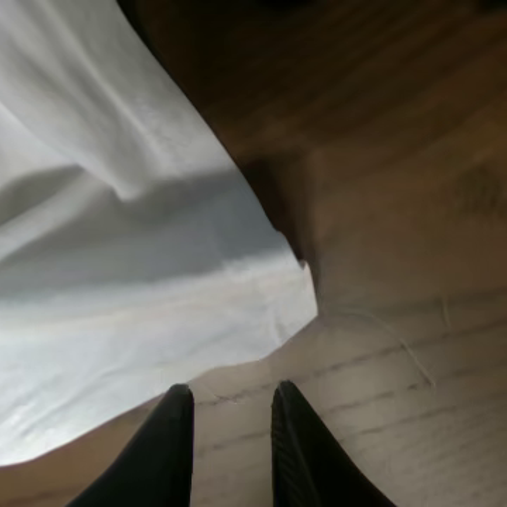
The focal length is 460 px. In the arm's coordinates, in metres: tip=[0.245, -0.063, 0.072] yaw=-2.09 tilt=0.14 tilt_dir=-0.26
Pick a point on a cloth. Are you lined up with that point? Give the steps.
Cloth: pixel (41, 262)
Where the gripper would land: (240, 295)
Offset right in the image ≈ -0.066 m
Offset up in the image ≈ 0.013 m
Image right, in the arm's axes = (cos(yaw), sin(yaw)) = (cos(-2.09), sin(-2.09)) = (-0.496, -0.868)
Image up, in the arm's axes = (-sin(yaw), cos(yaw)) = (0.868, -0.496)
Move = offset right · image right + offset up · image up = -0.066 · (-0.496, -0.868) + 0.013 · (0.868, -0.496) = (0.044, 0.051) m
New position = tip + move = (0.245, -0.063) + (0.044, 0.051) = (0.289, -0.012) m
Distance to move = √(0.044² + 0.051²) = 0.067 m
Lined up (within 0.02 m)? 0.067 ≥ 0.02, so no
